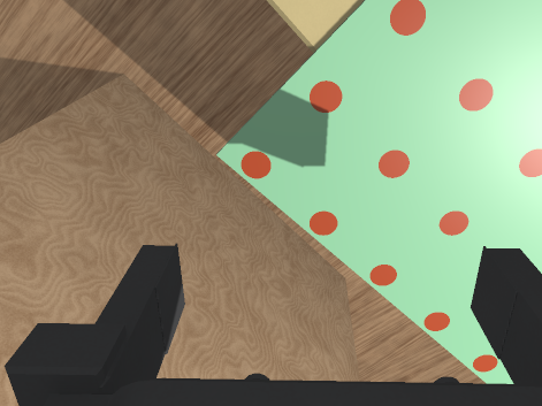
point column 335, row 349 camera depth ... 77.3 cm.
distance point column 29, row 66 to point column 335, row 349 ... 77.7 cm.
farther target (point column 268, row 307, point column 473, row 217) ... Point column 268, row 307.
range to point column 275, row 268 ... 79.0 cm.
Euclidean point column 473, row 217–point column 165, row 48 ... 71.8 cm.
